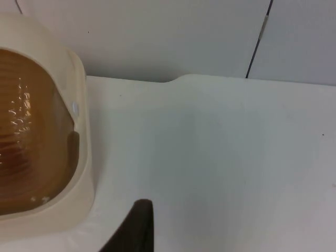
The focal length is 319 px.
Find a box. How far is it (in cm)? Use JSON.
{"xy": [79, 158], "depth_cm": 37.4}
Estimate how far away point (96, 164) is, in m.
0.521
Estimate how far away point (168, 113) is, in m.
0.574
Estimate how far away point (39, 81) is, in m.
0.329
